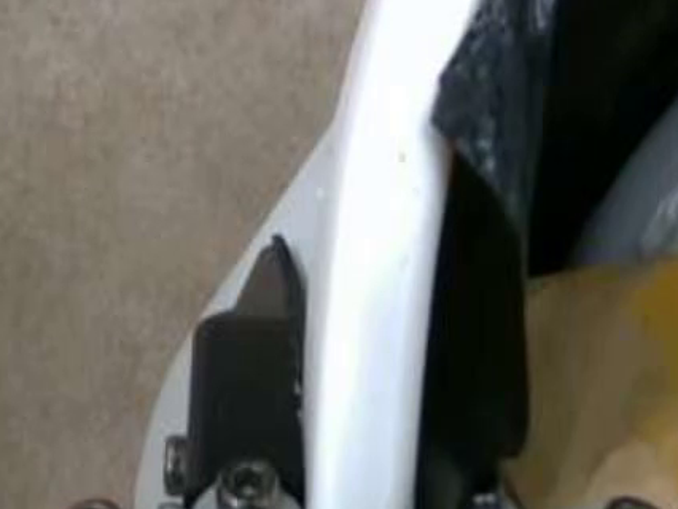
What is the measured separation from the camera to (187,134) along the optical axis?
1.840 feet

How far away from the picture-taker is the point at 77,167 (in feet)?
1.687

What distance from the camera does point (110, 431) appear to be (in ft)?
1.483

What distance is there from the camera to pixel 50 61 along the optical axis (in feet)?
1.778

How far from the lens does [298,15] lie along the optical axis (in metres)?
0.657

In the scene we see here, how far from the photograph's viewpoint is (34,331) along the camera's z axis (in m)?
0.457

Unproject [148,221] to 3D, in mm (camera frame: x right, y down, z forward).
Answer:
(-129, -17, 519)

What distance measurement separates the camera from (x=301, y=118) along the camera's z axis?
61.1 cm

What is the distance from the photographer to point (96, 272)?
1.603 feet

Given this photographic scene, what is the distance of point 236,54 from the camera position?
2.009 feet

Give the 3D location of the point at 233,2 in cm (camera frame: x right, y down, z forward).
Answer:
(-8.8, -15.4, 63.7)
